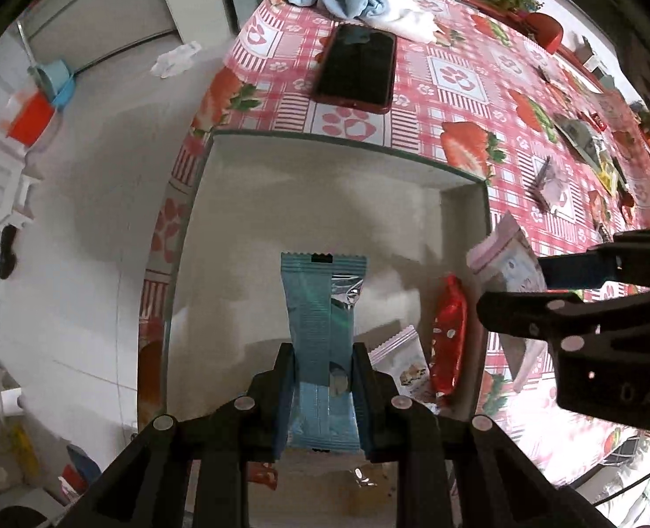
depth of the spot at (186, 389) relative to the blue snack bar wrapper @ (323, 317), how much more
6.2 cm
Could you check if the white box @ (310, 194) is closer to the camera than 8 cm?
No
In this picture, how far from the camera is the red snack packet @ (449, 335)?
16.9 cm
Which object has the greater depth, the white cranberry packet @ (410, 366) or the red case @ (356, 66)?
The red case
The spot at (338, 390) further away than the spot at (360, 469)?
No
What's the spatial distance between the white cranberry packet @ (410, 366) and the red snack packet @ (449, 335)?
3.5 cm
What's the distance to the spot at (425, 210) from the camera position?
20.7 cm
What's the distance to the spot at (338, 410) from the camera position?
10.2 cm
